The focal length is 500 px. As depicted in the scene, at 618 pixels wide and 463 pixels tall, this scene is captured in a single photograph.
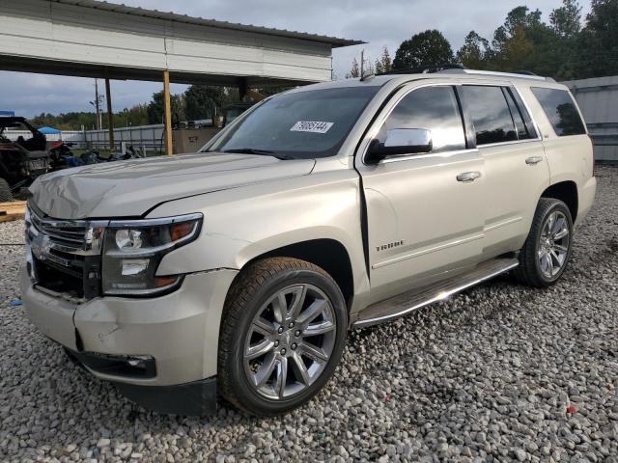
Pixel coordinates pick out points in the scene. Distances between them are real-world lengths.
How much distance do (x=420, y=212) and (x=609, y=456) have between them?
5.30 ft

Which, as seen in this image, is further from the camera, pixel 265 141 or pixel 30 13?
pixel 30 13

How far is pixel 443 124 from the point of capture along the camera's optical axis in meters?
3.61

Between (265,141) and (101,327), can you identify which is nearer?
(101,327)

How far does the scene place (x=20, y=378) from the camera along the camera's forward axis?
3.16 metres

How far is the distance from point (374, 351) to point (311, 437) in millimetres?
1008

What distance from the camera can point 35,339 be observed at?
3.67 m

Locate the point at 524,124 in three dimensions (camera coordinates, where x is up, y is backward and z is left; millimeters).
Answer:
(923, -4352, -1866)

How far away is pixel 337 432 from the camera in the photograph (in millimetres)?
2590

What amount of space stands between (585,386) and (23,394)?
3.31m

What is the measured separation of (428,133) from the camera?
298 cm

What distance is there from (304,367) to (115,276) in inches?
43.9

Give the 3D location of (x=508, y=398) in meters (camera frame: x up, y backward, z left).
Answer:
(-0.94, -2.83, -1.12)

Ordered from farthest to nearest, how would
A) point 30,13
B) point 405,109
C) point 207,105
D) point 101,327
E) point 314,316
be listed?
point 207,105, point 30,13, point 405,109, point 314,316, point 101,327

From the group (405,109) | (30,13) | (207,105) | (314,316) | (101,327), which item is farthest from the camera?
(207,105)

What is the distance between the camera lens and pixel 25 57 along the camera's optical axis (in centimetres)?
1044

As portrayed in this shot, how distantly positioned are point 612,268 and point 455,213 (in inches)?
110

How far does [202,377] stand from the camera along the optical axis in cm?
235

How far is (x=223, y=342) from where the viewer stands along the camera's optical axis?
2.38m

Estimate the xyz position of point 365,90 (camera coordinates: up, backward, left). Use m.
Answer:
(0.96, -3.43, -0.38)

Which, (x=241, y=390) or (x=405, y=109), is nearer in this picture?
(x=241, y=390)

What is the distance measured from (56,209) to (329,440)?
1800 millimetres

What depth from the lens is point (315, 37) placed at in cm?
1504
